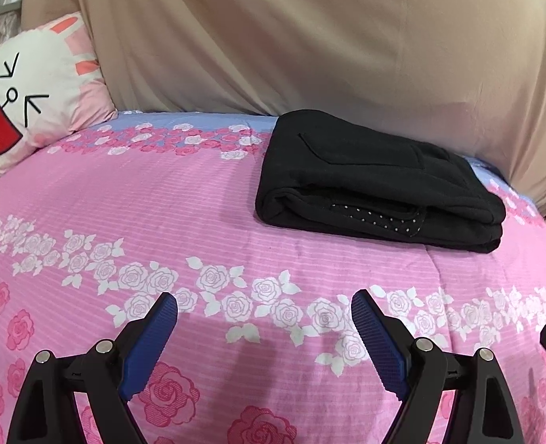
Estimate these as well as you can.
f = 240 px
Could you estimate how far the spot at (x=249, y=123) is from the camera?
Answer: It's about 43.3cm away.
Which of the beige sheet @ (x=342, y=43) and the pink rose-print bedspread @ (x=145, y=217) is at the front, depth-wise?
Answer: The pink rose-print bedspread is closer.
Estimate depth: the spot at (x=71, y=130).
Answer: 38.6cm or so.
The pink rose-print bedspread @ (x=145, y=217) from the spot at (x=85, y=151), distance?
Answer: It's about 26.0cm.
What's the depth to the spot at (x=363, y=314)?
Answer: The spot at (x=363, y=314) sits about 10.0cm away.
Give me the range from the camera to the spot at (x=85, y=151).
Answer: Depth: 32.2cm.
